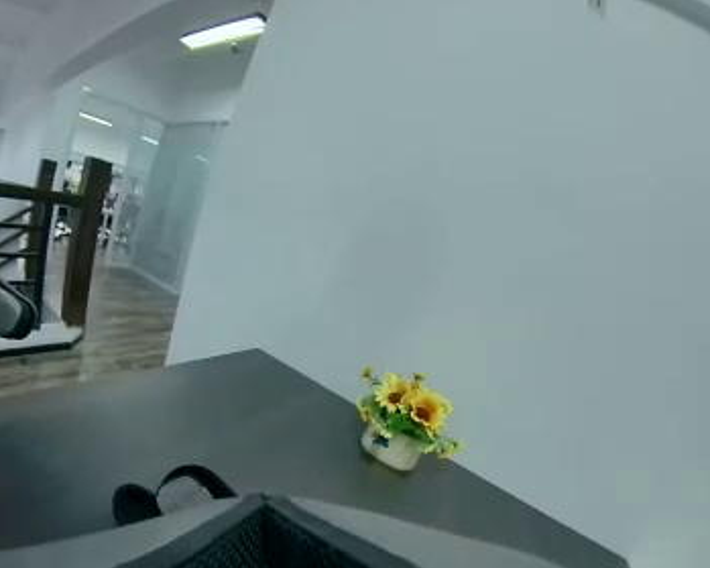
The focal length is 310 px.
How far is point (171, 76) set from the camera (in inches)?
133.40

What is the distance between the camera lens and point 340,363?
0.80 metres

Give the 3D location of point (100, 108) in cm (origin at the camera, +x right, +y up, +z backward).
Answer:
(-295.0, 239.6, -285.4)

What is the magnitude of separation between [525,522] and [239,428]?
648 mm

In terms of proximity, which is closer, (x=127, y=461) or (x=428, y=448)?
(x=127, y=461)

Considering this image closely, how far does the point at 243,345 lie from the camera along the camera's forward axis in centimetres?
90.2

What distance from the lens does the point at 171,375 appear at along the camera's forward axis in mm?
526

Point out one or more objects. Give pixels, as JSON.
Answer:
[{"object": "glasses", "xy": [167, 491]}]

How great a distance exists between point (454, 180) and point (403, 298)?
29.9cm

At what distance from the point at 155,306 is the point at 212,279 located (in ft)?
7.68

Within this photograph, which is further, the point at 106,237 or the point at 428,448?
the point at 106,237

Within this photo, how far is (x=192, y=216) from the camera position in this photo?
3.38m

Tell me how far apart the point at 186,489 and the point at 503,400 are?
66.3cm

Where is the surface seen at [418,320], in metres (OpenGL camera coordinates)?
(0.150, -0.084, -0.745)

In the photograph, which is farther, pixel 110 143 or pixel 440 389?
pixel 110 143

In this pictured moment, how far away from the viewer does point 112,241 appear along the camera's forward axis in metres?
3.53

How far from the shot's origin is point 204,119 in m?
3.35

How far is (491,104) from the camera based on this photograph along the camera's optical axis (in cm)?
71.5
